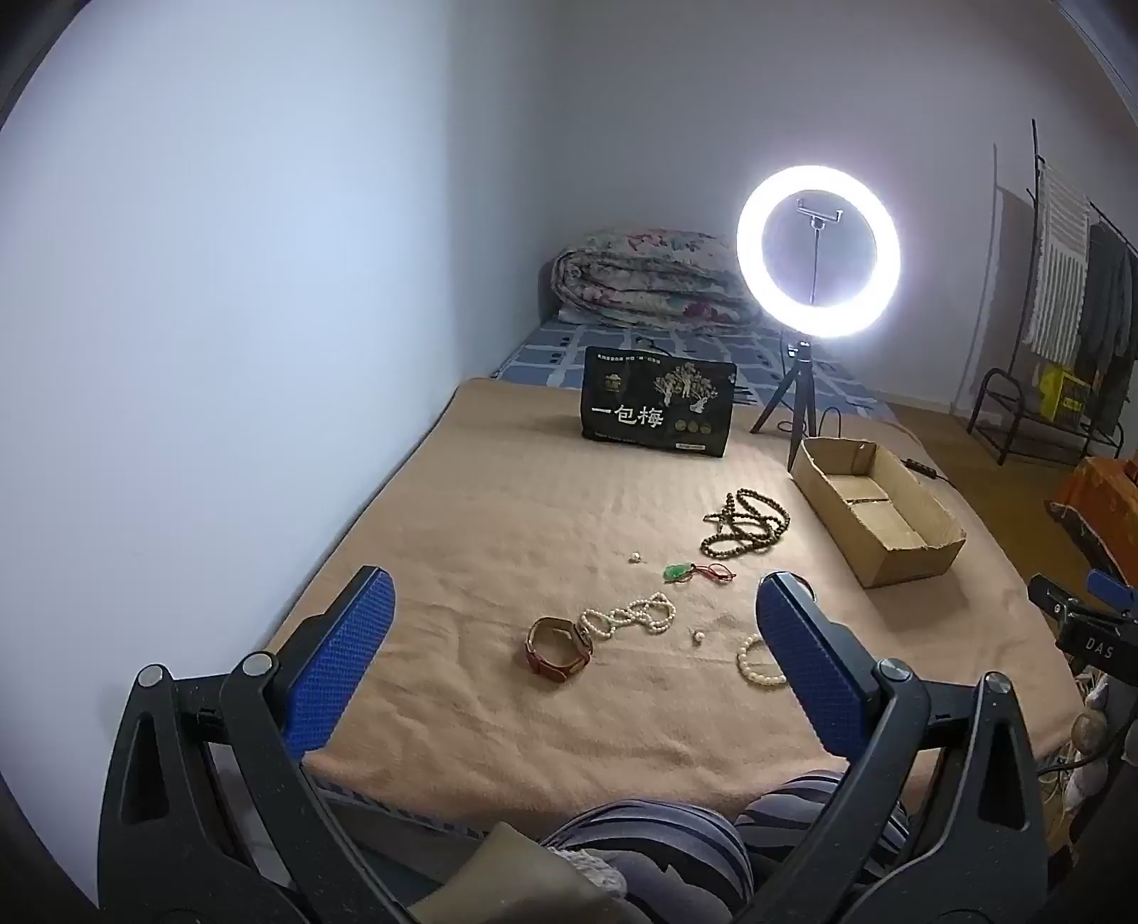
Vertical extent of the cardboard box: 7.1 centimetres.
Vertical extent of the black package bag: 12.7 centimetres.
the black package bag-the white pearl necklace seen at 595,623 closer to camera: The white pearl necklace.
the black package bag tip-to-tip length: 23.6 centimetres.
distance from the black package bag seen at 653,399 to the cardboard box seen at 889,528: 41.3 centimetres.
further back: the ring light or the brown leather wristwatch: The ring light.
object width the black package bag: 14.8 centimetres.
